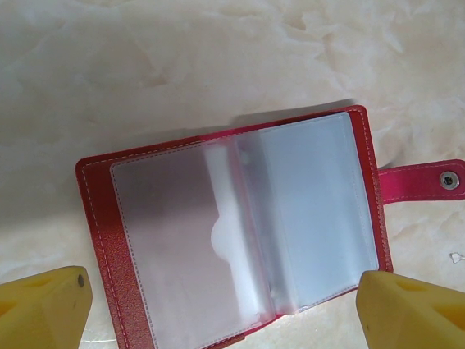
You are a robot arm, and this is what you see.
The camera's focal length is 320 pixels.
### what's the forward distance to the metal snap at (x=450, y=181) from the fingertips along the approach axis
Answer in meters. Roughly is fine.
0.08 m in the pointing direction.

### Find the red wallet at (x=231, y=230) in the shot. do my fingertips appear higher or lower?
The fingertips are lower in the shot.

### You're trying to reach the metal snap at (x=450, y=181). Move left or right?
Confirmed: right.

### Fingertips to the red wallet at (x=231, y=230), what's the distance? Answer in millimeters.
The red wallet at (x=231, y=230) is 66 mm away.

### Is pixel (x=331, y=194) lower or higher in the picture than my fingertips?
Pixel (x=331, y=194) is higher in the picture.

